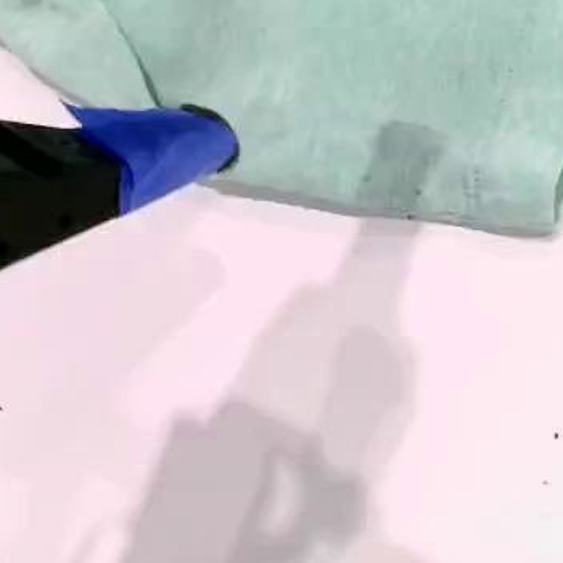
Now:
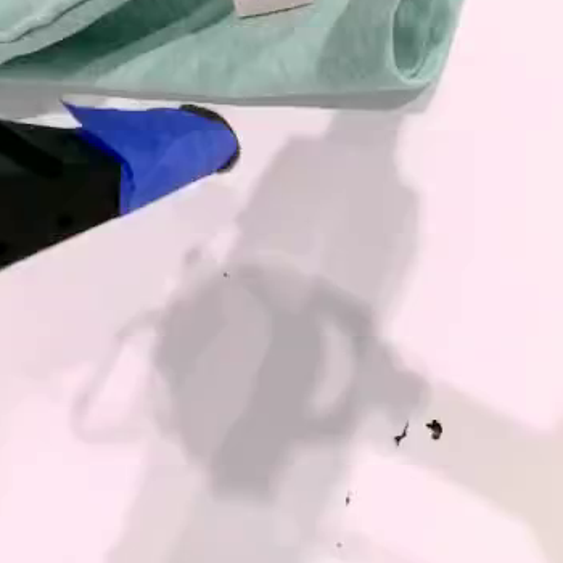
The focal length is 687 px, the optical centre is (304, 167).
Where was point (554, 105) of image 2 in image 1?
out of view
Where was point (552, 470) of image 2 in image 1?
out of view
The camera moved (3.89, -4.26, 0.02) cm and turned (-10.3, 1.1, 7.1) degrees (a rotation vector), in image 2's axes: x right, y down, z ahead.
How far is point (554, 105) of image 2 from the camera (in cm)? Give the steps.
Match in image 1: out of view, so can't triangulate
Estimated depth ≈ 11.9 cm
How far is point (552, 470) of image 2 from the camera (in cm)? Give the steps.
Match in image 1: out of view, so can't triangulate
Estimated depth ≈ 11.3 cm
